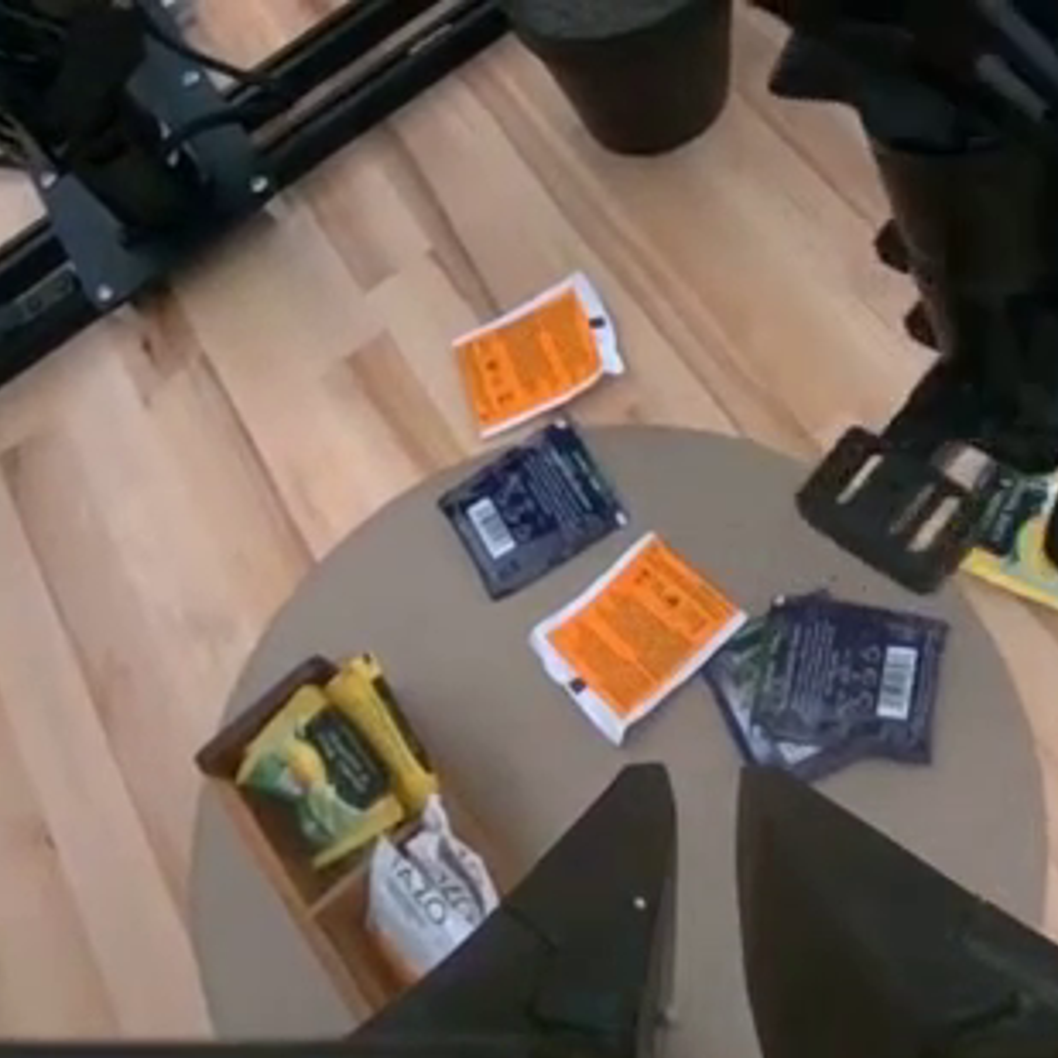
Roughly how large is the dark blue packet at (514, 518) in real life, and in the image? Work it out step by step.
Physical size ~ 7.4 cm
Endpoints: (466, 548), (598, 469)
Size in pixels = sqrt((598 - 466)**2 + (548 - 469)**2) = 154 px
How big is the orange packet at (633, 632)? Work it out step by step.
Physical size ~ 7.9 cm
Endpoints: (569, 693), (696, 573)
Size in pixels = sqrt((696 - 569)**2 + (693 - 573)**2) = 175 px
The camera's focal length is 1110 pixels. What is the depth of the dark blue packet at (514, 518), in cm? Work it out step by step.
Distance from the camera = focal length * physical size / size in pixels = 1110 * 7.4 / 154 = 53.3 cm
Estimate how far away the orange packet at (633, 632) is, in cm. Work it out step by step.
Distance from the camera = focal length * physical size / size in pixels = 1110 * 7.9 / 175 = 50.1 cm
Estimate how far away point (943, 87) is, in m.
0.228
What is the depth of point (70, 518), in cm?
60.9
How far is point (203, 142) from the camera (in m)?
0.629
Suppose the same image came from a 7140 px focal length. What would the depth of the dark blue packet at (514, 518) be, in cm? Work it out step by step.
Distance from the camera = focal length * physical size / size in pixels = 7140 * 7.4 / 154 = 343.1 cm
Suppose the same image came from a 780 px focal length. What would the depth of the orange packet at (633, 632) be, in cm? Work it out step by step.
Distance from the camera = focal length * physical size / size in pixels = 780 * 7.9 / 175 = 35.2 cm
